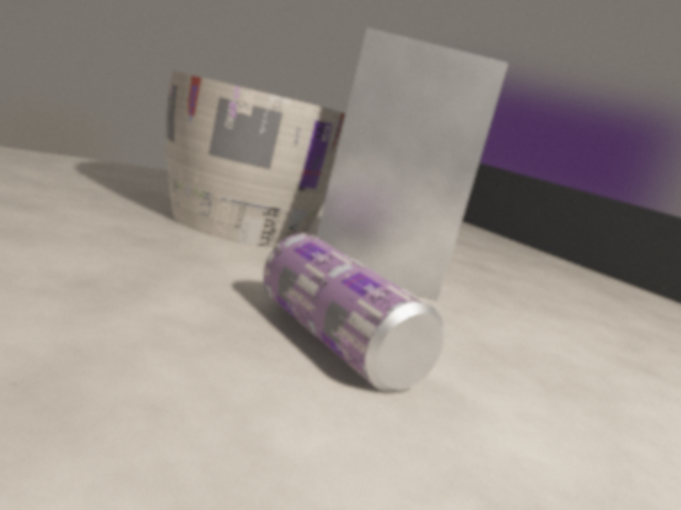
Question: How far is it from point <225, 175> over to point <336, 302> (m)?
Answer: 0.241

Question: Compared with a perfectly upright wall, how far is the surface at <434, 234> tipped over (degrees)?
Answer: 0

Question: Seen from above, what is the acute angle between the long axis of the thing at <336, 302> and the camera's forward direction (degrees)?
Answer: 36

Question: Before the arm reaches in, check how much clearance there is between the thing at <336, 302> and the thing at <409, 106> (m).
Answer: 0.091

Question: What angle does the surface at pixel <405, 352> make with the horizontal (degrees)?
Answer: 90

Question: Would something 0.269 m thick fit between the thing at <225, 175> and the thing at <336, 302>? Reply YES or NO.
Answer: NO.

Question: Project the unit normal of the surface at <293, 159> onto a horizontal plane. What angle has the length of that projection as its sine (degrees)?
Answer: 82

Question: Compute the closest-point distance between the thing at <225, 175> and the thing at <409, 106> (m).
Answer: 0.005

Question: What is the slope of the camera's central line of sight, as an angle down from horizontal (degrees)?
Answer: 13

